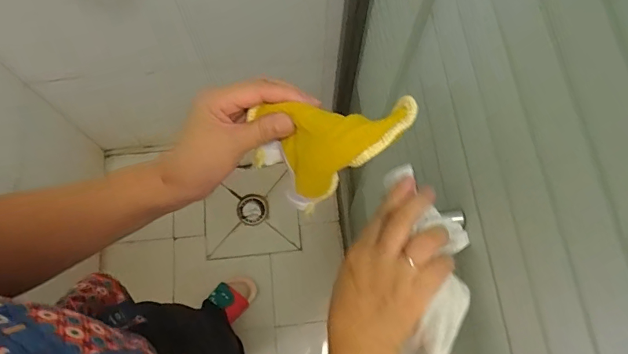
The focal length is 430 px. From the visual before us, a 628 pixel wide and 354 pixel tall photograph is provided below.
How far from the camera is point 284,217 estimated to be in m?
1.354

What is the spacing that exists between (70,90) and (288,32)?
564 millimetres

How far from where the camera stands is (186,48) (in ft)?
3.205

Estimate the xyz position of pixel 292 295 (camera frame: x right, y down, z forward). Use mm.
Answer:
(-64, 351, 1278)

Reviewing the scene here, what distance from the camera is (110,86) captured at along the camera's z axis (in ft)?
3.531

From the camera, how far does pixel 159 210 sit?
1.163 ft

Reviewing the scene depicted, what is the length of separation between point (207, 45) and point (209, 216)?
576 mm

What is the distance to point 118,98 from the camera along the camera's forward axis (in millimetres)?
1109

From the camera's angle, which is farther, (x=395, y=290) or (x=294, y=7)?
(x=294, y=7)

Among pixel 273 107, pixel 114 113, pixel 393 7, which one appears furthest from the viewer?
pixel 114 113

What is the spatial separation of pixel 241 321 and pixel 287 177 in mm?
448

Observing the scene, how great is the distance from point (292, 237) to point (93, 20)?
0.778 metres

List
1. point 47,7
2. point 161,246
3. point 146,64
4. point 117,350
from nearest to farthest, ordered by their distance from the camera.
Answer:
point 117,350, point 47,7, point 146,64, point 161,246

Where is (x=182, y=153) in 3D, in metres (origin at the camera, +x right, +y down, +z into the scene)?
(-0.098, -0.018, 0.323)

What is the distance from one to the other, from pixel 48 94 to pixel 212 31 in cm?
45.8

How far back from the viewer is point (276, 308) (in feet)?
4.164

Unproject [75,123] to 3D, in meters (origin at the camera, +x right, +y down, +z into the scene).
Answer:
(-0.621, -0.139, 1.124)

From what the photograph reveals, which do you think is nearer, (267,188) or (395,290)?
(395,290)

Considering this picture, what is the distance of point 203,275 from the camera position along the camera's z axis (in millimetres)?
1298

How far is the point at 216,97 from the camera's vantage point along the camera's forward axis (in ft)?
1.079

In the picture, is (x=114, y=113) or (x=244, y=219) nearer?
(x=114, y=113)

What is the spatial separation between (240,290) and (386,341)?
0.987 meters

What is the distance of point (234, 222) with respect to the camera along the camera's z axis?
1.352 m
